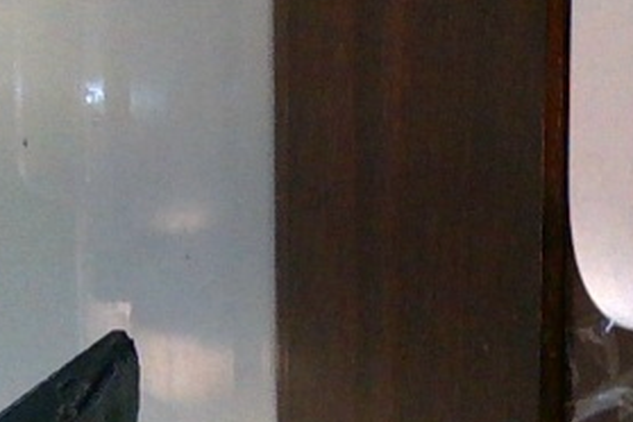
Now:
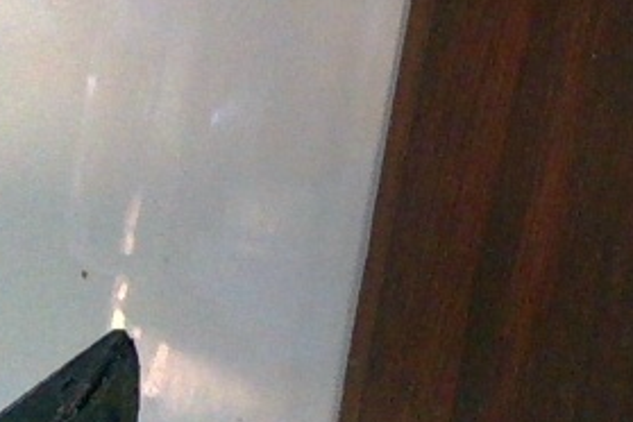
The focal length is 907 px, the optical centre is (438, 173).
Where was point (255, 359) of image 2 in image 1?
[189, 216]
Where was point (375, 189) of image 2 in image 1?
[271, 56]
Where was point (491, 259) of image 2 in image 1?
[364, 68]
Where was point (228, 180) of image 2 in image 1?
[135, 58]
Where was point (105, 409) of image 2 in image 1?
on the gripper
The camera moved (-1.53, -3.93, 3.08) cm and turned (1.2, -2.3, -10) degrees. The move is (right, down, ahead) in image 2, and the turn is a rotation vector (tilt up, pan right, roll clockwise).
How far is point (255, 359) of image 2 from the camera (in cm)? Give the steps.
Match in image 1: (189, 216)
Lens distortion: small
With the camera's turn undone = (189, 216) rotated by (-1.2, 2.3, 10) degrees = (222, 194)
Parallax in y = 194 − 359 = -165 px
Pixels from centre = 194 − 173 = 21 px
Depth = (focal length × move down − pixels from centre × move ahead) / parallax = (907 × (-3.93) − 21 × 3.08) / (-165) = (-3564.51 − 64.68) / (-165) = -3629.19 / (-165) = 22.0 cm
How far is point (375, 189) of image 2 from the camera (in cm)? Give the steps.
Match in image 1: (271, 56)
Lens distortion: small
With the camera's turn undone = (271, 56) rotated by (-1.2, 2.3, 10) degrees = (330, 52)
Parallax in y = 52 − 189 = -137 px
Pixels from centre = 52 − 173 = -121 px
Depth = (focal length × move down − pixels from centre × move ahead) / parallax = (907 × (-3.93) − (-121) × 3.08) / (-137) = (-3564.51 − (-372.68)) / (-137) = -3191.83 / (-137) = 23.3 cm
